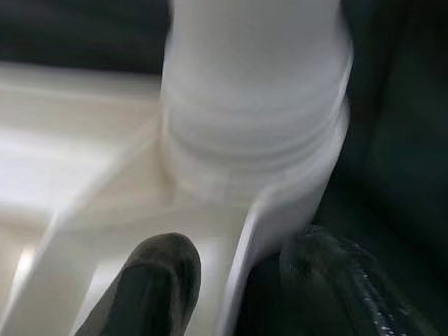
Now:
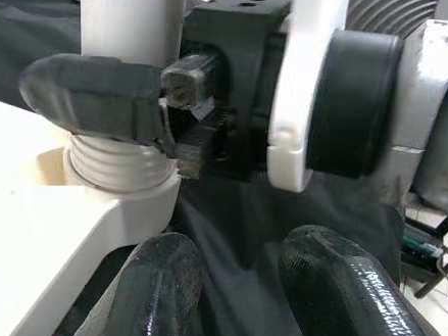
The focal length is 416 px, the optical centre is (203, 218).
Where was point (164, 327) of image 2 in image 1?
on the gripper
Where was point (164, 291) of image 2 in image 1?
on the gripper
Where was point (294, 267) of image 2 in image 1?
on the gripper
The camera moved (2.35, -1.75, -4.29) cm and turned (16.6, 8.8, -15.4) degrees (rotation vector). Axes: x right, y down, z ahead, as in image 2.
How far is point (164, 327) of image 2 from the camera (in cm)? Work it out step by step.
Match in image 1: it moves with the camera, so can't triangulate
Depth by eye: about 6.5 cm
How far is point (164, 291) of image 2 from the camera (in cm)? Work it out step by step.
Match in image 1: it moves with the camera, so can't triangulate
Depth by eye: about 7.1 cm
